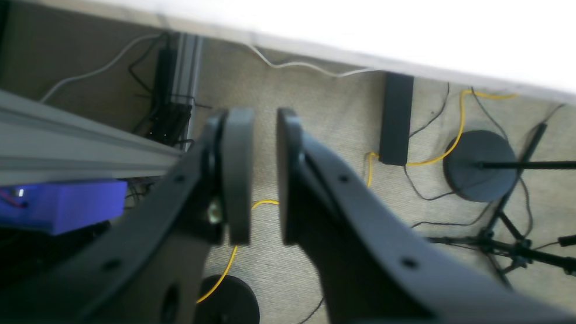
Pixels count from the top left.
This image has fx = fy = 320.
what depth is point (x=3, y=173) at
Give it in centimeters. Answer in a sentence.
=> The camera is 19 centimetres from point (x=3, y=173).
what depth is point (x=396, y=123) at
Give it in centimeters. Tell me briefly.
=> Depth: 91 centimetres.
For the log: distance between point (x=160, y=78) and point (x=3, y=173)? Give it in centimeters. Tell me briefly.
=> Approximately 66 centimetres.
Next: point (x=407, y=272) or point (x=160, y=78), which is closer to the camera? Answer in a sentence.
=> Point (x=407, y=272) is nearer the lens.
Please report the distance between the lens and point (x=325, y=103). Give it in centimeters. Answer in a sentence.
=> The depth is 91 centimetres.
Estimate how far from the lens point (x=158, y=98) is. Give it in centimeters. Tell me briefly.
=> Depth: 79 centimetres.
Point (x=249, y=309) is how far from the camera? Give it in centimeters. Tell me briefly.
=> Looks like 86 centimetres.
